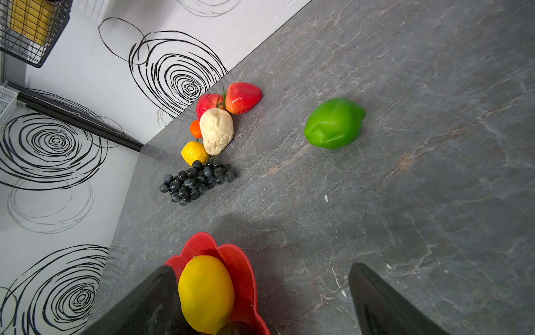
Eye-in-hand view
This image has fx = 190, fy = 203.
An arrow drawn on the photo from the yellow lemon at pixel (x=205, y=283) to the green lime points which way horizontally, left or right?
(A) left (B) right
(B) right
Sweeping across the image from its right edge, which of the green lime or the yellow lemon would the gripper draw level with first?
(A) the yellow lemon (B) the green lime
(B) the green lime
Viewed upside down, would the yellow lemon look lower in the photo than the green lime?
(A) no (B) yes
(A) no
Suppose the wrist-camera picture is spun 180 degrees. Of the green lime or the yellow lemon, which ends up closer to the image's bottom?
(A) the yellow lemon (B) the green lime
(B) the green lime
